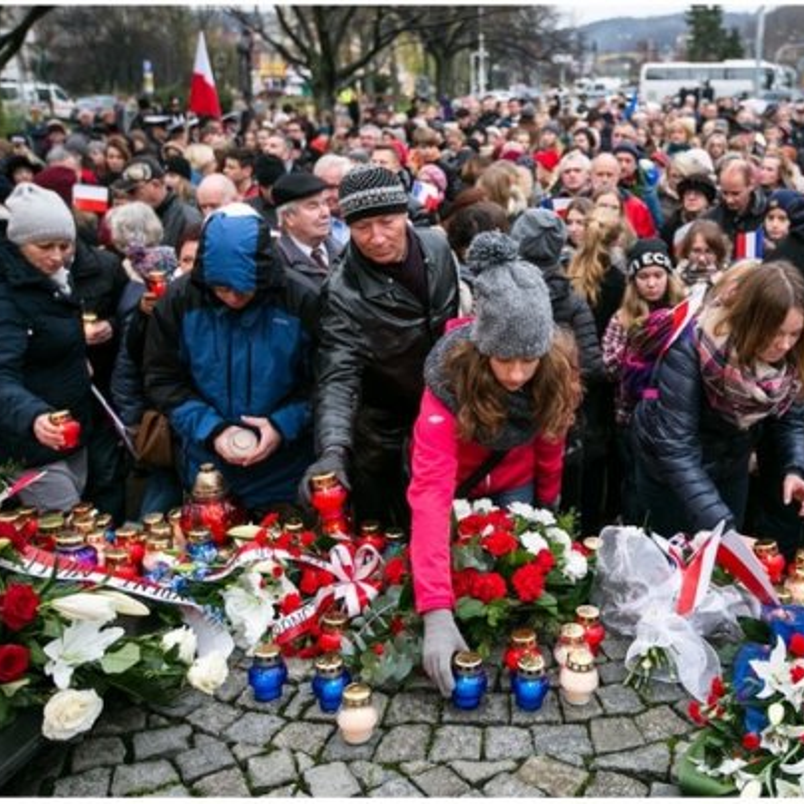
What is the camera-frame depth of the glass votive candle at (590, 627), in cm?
278.9
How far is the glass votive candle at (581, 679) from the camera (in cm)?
262.1
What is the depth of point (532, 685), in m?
2.590
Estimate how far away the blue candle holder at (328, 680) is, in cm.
257.2
